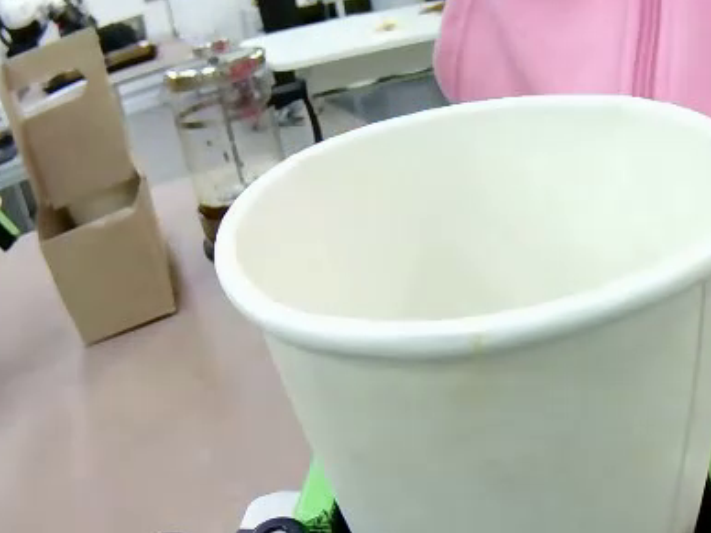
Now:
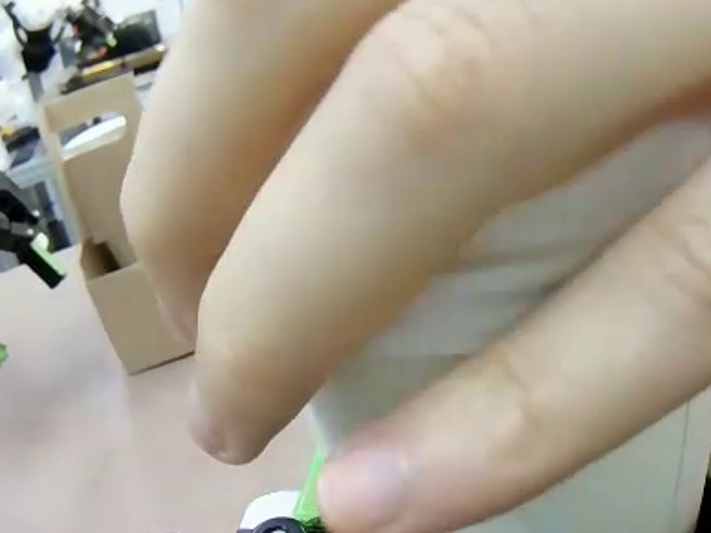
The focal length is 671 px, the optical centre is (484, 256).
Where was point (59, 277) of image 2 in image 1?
[12, 238]
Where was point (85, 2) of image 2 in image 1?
out of view
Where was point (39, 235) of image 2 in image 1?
out of view
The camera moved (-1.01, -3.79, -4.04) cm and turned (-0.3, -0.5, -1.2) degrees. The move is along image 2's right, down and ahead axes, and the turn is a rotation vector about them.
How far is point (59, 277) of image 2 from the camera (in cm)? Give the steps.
In image 1: (12, 238)
Lens distortion: too large to triangulate
Estimated depth ≈ 43.9 cm
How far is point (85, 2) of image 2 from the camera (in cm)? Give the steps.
In image 1: out of view, so can't triangulate
Estimated depth ≈ 177.2 cm
